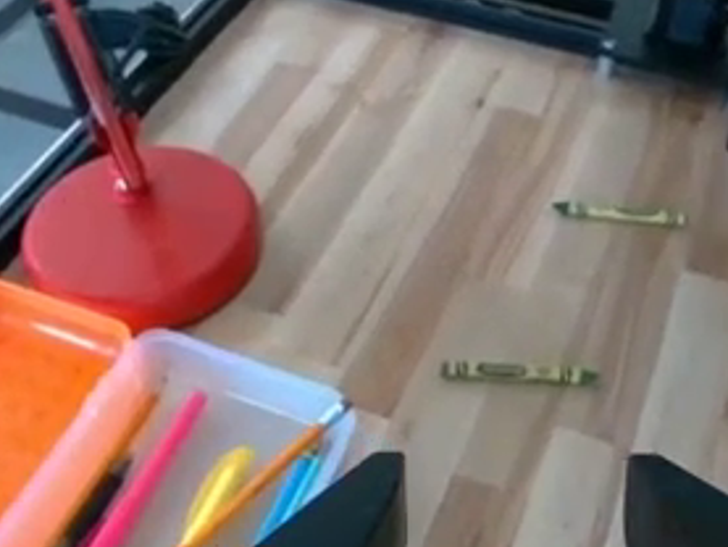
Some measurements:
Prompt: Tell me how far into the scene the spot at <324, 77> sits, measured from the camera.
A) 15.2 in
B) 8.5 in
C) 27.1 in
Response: C

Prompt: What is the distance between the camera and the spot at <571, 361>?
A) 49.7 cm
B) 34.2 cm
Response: A

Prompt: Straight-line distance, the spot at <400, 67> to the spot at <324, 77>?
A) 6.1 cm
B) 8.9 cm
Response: A

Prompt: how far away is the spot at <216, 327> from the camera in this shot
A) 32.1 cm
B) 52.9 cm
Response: B

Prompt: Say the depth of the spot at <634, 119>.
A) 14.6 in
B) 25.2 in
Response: B

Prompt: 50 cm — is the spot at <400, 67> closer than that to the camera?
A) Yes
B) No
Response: B

